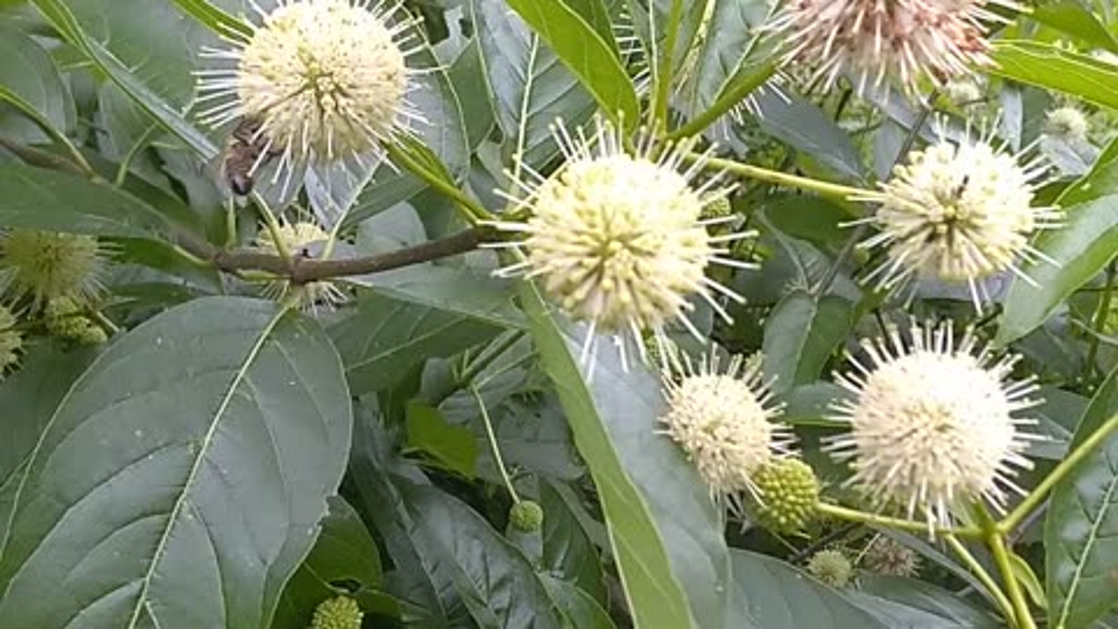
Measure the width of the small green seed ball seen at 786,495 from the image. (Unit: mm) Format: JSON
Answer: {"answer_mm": 11}
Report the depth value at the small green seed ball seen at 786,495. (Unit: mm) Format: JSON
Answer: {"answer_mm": 363}
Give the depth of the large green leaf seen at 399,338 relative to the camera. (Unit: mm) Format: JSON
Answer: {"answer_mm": 396}
